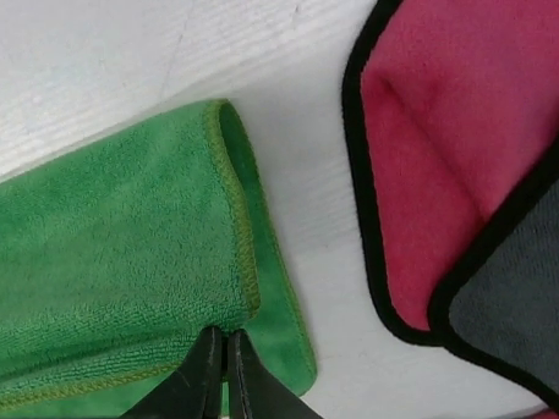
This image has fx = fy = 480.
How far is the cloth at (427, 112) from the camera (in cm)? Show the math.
Actual size: about 8.2 cm
Opposite edges: (348, 64), (525, 172)
Size in the image = sqrt((525 - 348)^2 + (172 - 64)^2) = 207 px
Distance = focal length * actual size / size in the image = 480 * 8.2 / 207 = 19.0 cm
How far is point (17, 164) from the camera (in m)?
0.233
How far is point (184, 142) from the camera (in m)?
0.187
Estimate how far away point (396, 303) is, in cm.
23.2
